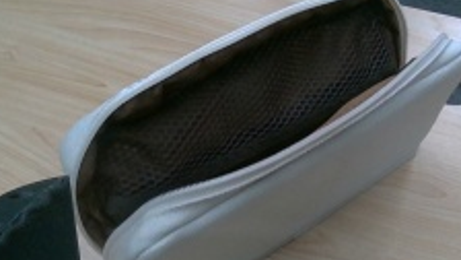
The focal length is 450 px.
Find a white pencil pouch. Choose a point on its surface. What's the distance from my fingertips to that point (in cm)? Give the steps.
Where the fingertips would meet: pixel (291, 188), depth ≈ 11.2 cm
White pencil pouch: pixel (237, 145), depth ≈ 21.9 cm
Forward = object depth - fingertip depth = 21.9 - 11.2 = 10.7 cm
Right of the fingertips ≈ -1.8 cm
Down from the fingertips ≈ -1.5 cm
Distance = √(forward² + right² + down²) = √(10.7² + (-1.8)² + (-1.5)²) = 11.0 cm
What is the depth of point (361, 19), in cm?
24.2
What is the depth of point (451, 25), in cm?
38.6
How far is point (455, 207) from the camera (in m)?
0.280
